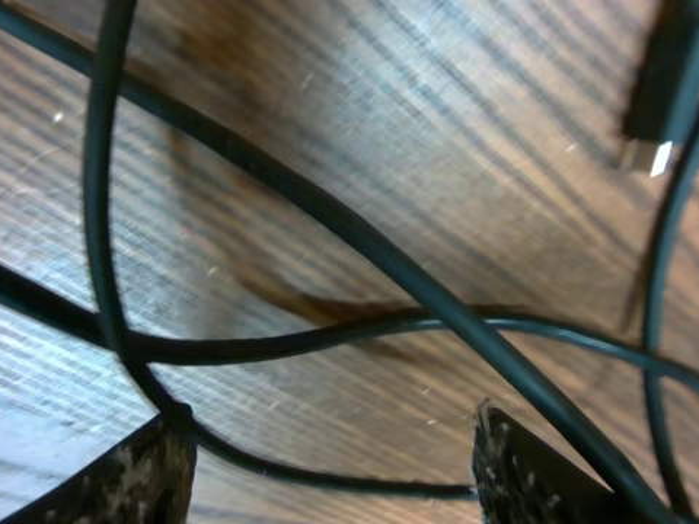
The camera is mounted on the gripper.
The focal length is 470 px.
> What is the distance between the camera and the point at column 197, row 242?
10 cm.
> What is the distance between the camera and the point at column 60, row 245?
10 cm.
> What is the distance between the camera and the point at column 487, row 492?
9 cm.
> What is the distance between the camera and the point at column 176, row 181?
10 cm.
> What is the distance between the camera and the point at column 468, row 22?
9 cm.
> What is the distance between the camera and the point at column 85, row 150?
9 cm.
